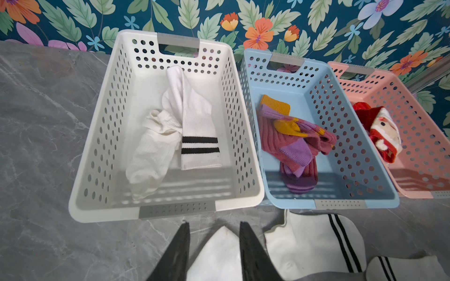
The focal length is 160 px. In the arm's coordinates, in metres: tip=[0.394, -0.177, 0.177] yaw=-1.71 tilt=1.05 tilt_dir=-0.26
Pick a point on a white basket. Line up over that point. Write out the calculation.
White basket: pixel (193, 191)
Spot straight below the gripper: (194, 240)
Error right in the picture ~ -0.008 m
Error up in the picture ~ 0.065 m
Picture right, in the arm's axes = (cos(yaw), sin(yaw)) = (cos(-1.71), sin(-1.71)) = (-0.139, -0.990)
Picture up, in the arm's axes = (-sin(yaw), cos(yaw)) = (0.990, -0.139)
Move = error right * picture right + error up * picture up = -0.008 * (-0.139, -0.990) + 0.065 * (0.990, -0.139) = (0.065, -0.001) m
Target = tip + move = (0.394, -0.177) + (0.065, -0.001) = (0.459, -0.178) m
Distance to move = sqrt(0.065**2 + (-0.001)**2) = 0.065 m
Lined up before moving (within 0.02 m)? 0.065 >= 0.02, so no
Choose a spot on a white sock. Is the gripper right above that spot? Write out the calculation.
White sock: pixel (188, 105)
Spot straight below the gripper: (194, 240)
Error right in the picture ~ -0.031 m
Error up in the picture ~ 0.183 m
Picture right, in the arm's axes = (cos(yaw), sin(yaw)) = (cos(-1.71), sin(-1.71)) = (-0.139, -0.990)
Picture up, in the arm's axes = (-sin(yaw), cos(yaw)) = (0.990, -0.139)
Move = error right * picture right + error up * picture up = -0.031 * (-0.139, -0.990) + 0.183 * (0.990, -0.139) = (0.185, 0.005) m
Target = tip + move = (0.394, -0.177) + (0.185, 0.005) = (0.579, -0.172) m
Distance to move = sqrt(0.185**2 + 0.005**2) = 0.185 m
Lined up (within 0.02 m)? 0.185 >= 0.02, so no
